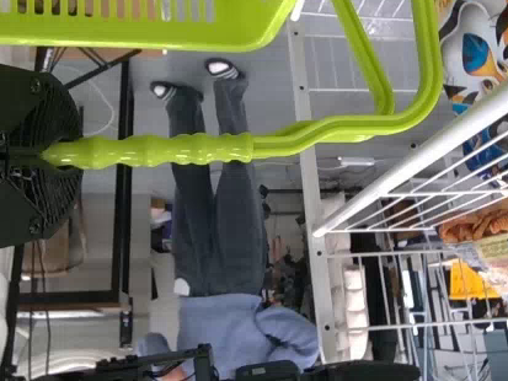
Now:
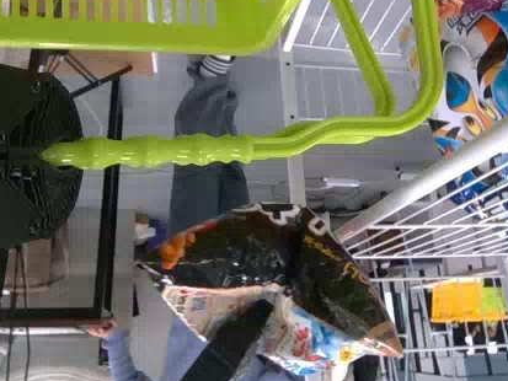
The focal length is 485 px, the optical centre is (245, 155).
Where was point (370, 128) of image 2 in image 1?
moved
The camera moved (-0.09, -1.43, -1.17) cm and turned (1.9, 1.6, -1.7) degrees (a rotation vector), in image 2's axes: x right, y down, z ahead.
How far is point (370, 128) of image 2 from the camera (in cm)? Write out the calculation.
Same point in image 1: it moved, so can't triangulate
Estimated depth ≈ 19.3 cm
